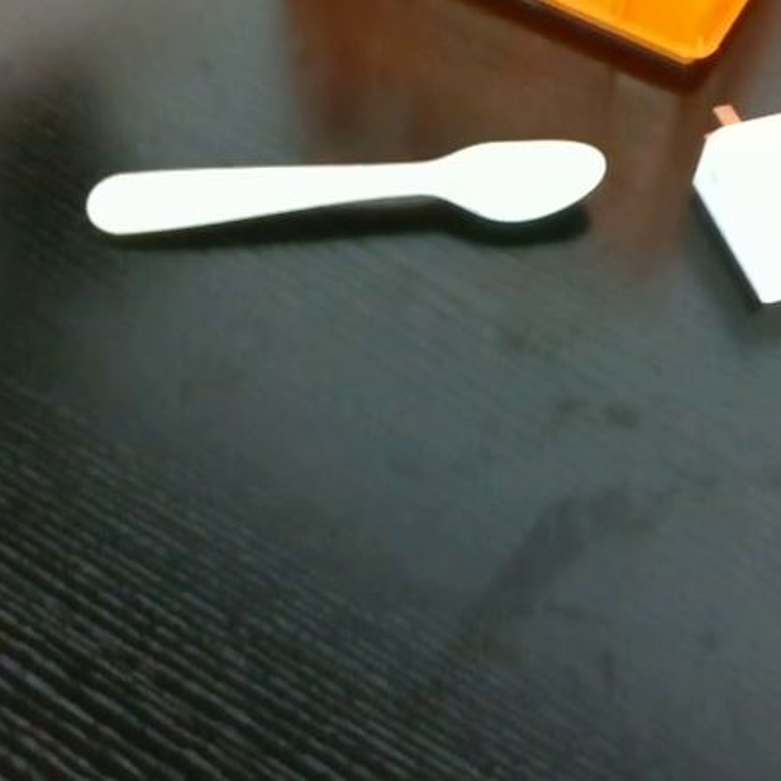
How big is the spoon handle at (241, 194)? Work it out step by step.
Real size ≈ 10.5 cm
Edges: (87, 207), (428, 179)
Apparent size = √((428 - 87)² + (207 - 179)²) = 342 px
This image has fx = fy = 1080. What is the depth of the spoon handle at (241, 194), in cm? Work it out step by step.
Distance from the camera = focal length × real size / apparent size = 1080 × 10.5 / 342 = 33.2 cm
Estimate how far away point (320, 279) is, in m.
0.332
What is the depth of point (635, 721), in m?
0.270
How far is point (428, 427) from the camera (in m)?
0.308
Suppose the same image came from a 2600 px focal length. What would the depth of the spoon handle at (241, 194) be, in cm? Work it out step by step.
Distance from the camera = focal length × real size / apparent size = 2600 × 10.5 / 342 = 79.8 cm
